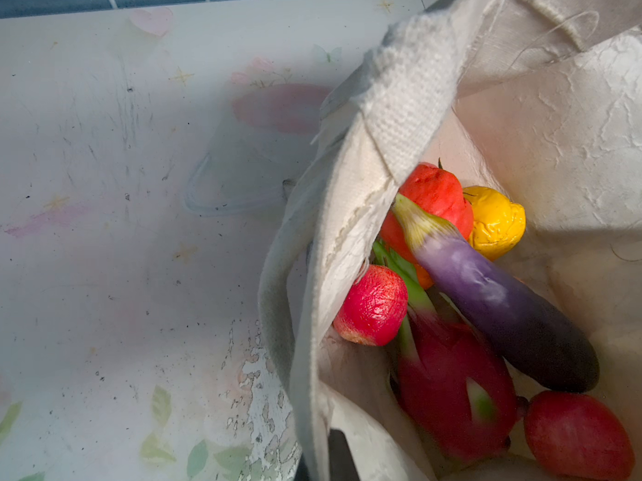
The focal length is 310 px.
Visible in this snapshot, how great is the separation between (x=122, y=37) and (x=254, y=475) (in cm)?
50.2

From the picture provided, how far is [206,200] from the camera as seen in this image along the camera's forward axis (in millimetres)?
349

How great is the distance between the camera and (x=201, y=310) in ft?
1.00

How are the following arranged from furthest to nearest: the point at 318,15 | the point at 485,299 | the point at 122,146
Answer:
1. the point at 318,15
2. the point at 122,146
3. the point at 485,299

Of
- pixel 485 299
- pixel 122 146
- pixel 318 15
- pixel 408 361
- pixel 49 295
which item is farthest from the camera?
pixel 318 15

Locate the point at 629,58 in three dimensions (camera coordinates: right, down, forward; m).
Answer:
(0.175, -0.096, 0.184)

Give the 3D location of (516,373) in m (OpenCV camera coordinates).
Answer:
(0.135, 0.086, 0.206)

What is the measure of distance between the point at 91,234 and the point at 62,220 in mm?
33

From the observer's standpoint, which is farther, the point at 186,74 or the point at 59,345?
the point at 186,74

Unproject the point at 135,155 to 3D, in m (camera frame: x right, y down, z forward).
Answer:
(-0.208, -0.087, 0.358)

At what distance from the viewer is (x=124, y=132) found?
36.7 centimetres

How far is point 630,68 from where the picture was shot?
0.19 meters

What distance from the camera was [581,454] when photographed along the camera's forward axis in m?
0.17

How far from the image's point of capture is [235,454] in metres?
0.26

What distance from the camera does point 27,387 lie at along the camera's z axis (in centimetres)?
26.2

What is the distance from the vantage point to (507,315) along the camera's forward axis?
0.18 meters

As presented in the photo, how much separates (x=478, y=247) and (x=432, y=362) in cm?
9.0

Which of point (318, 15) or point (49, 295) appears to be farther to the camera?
point (318, 15)

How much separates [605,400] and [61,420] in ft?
1.37

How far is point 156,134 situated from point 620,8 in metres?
0.40

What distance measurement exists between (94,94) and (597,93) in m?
0.48

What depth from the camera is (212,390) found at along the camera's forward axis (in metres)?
0.28

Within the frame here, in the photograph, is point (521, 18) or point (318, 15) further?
point (318, 15)
